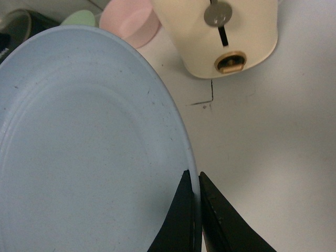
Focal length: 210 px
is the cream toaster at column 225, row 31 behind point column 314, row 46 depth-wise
No

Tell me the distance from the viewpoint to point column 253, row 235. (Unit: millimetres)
62 millimeters

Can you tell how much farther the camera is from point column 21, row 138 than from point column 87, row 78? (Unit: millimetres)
28 millimeters

